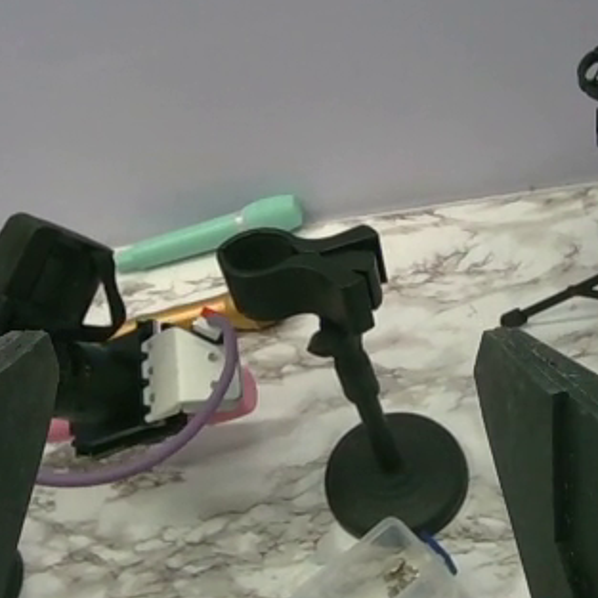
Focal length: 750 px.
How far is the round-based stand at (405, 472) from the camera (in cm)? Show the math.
Real span ≈ 10.9 cm
Edge pixels: (325, 477), (466, 470)
Span in the image = √((466 - 325)² + (477 - 470)²) = 141 px
Depth = focal length × real span / span in the image = 750 × 10.9 / 141 = 58.0 cm
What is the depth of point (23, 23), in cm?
76.3
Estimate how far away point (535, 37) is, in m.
0.693
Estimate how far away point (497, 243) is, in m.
0.746
